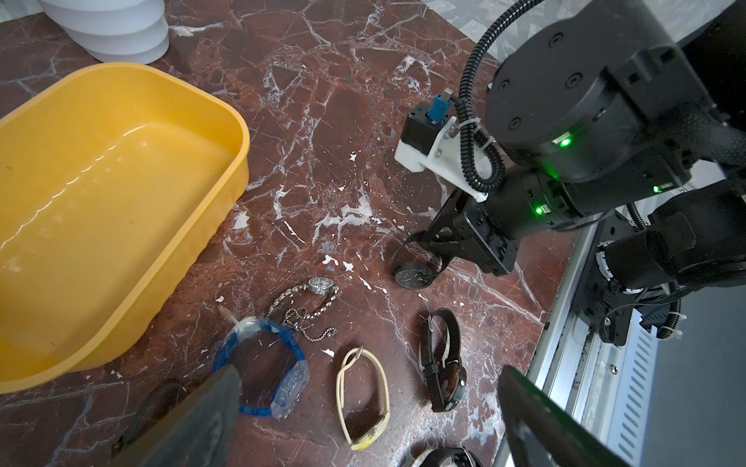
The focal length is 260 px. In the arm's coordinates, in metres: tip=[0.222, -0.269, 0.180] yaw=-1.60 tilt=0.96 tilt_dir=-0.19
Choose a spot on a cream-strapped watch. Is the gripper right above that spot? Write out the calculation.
Cream-strapped watch: at (363, 441)
Where the gripper would land: (329, 377)
Offset right in the picture ≈ 0.027 m
Offset up in the picture ≈ -0.042 m
Picture right, in the arm's axes = (cos(yaw), sin(yaw)) = (cos(-1.60), sin(-1.60)) = (-0.029, -1.000)
Picture up, in the arm's axes = (-sin(yaw), cos(yaw)) = (1.000, -0.029)
Move = offset right * picture right + offset up * picture up = 0.027 * (-0.029, -1.000) + (-0.042) * (1.000, -0.029) = (-0.043, -0.026) m
New position = tip + move = (0.222, -0.269) + (-0.043, -0.026) = (0.179, -0.295) m
Distance to move = sqrt((-0.043)^2 + (-0.026)^2) = 0.050 m
Lined up (within 0.02 m)? 0.050 >= 0.02, so no
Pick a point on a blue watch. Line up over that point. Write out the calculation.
Blue watch: at (247, 328)
Where the gripper would land: (329, 377)
Offset right in the picture ≈ -0.076 m
Offset up in the picture ≈ 0.036 m
Picture right, in the arm's axes = (cos(yaw), sin(yaw)) = (cos(-1.60), sin(-1.60)) = (-0.029, -1.000)
Picture up, in the arm's axes = (-sin(yaw), cos(yaw)) = (1.000, -0.029)
Move = offset right * picture right + offset up * picture up = -0.076 * (-0.029, -1.000) + 0.036 * (1.000, -0.029) = (0.038, 0.075) m
New position = tip + move = (0.222, -0.269) + (0.038, 0.075) = (0.260, -0.194) m
Distance to move = sqrt(0.038^2 + 0.075^2) = 0.084 m
Lined up already (within 0.02 m)? 0.084 >= 0.02, so no
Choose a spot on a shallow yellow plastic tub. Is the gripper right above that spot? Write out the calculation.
Shallow yellow plastic tub: at (125, 169)
Where the gripper would land: (329, 377)
Offset right in the picture ≈ -0.222 m
Offset up in the picture ≈ 0.178 m
Picture right, in the arm's axes = (cos(yaw), sin(yaw)) = (cos(-1.60), sin(-1.60)) = (-0.029, -1.000)
Picture up, in the arm's axes = (-sin(yaw), cos(yaw)) = (1.000, -0.029)
Move = offset right * picture right + offset up * picture up = -0.222 * (-0.029, -1.000) + 0.178 * (1.000, -0.029) = (0.184, 0.217) m
New position = tip + move = (0.222, -0.269) + (0.184, 0.217) = (0.406, -0.052) m
Distance to move = sqrt(0.184^2 + 0.217^2) = 0.285 m
Lined up (within 0.02 m)? 0.285 >= 0.02, so no
